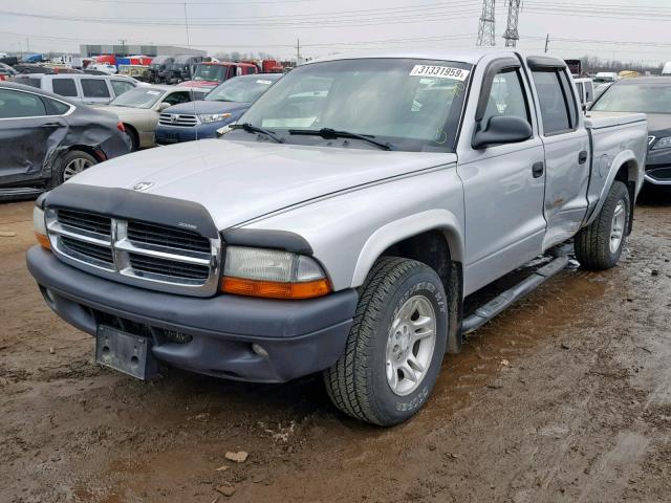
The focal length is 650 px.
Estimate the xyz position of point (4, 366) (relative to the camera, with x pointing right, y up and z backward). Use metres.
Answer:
(-1.99, -0.69, -3.88)

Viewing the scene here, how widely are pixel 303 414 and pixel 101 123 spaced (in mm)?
7000

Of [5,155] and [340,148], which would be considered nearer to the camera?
[340,148]

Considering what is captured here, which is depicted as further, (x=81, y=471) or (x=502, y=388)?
(x=502, y=388)

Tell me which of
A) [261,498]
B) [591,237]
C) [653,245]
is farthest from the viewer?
[653,245]

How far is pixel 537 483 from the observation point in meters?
2.79

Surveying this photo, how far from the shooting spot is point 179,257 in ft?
8.89

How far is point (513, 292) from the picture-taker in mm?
4293

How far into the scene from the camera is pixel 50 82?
13984mm

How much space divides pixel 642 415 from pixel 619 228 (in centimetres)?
310

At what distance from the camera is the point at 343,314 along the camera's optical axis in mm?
2686

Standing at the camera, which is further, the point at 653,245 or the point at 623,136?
the point at 653,245

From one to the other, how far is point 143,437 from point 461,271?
6.09ft

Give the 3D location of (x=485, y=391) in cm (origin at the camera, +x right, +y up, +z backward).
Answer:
(85, -79, -364)

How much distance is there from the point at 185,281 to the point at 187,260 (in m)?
0.10

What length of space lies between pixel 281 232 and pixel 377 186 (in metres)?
0.67

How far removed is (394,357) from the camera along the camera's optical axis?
3166 mm

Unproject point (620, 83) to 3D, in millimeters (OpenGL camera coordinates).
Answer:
(4875, 2882, -11062)

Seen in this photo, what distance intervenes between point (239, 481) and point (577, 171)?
11.3 ft

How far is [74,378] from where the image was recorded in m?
3.73

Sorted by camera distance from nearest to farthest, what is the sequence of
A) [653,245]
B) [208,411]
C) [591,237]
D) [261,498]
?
[261,498] → [208,411] → [591,237] → [653,245]

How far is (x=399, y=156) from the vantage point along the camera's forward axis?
134 inches

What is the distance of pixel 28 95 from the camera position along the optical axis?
849 cm
